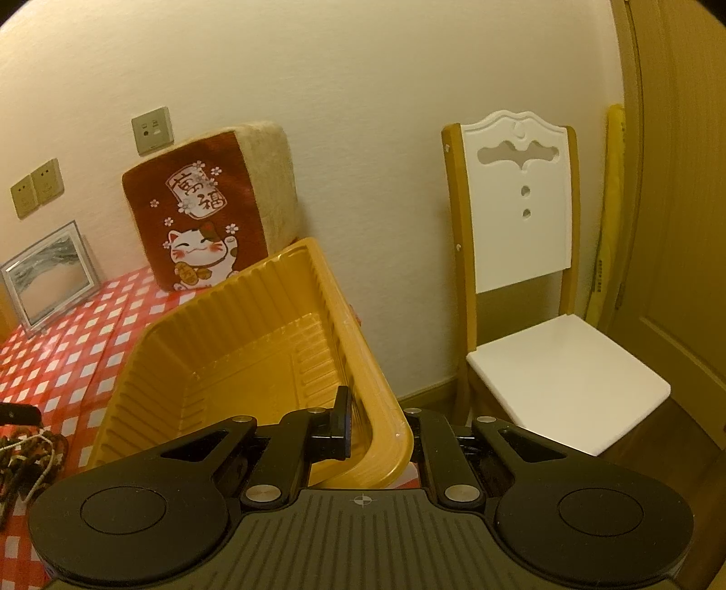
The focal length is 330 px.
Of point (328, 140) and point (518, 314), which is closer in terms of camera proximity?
point (328, 140)

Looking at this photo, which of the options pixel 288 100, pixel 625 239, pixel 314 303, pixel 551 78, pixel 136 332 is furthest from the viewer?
pixel 625 239

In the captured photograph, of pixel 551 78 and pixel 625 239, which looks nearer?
pixel 551 78

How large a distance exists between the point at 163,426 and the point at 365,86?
736 millimetres

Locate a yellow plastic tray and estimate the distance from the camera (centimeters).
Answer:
(236, 363), 28.7 centimeters

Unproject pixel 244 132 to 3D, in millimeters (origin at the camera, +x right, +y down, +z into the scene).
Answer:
(-153, -232, 370)

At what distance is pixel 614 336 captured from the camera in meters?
1.19

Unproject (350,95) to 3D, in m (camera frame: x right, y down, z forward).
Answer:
(-0.029, -0.477, 0.631)

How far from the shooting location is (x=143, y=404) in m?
0.21

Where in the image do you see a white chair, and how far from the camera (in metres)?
(545, 354), 0.712 metres

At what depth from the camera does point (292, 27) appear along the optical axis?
0.51 metres

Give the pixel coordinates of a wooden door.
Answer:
(681,227)

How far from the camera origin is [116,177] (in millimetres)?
539

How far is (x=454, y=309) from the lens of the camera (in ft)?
3.31

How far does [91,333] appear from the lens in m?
0.43

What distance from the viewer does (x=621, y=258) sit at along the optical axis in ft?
3.44

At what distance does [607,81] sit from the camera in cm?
76.3

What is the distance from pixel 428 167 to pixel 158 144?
2.059ft

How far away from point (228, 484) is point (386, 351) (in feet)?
3.09

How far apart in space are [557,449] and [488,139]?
0.68m
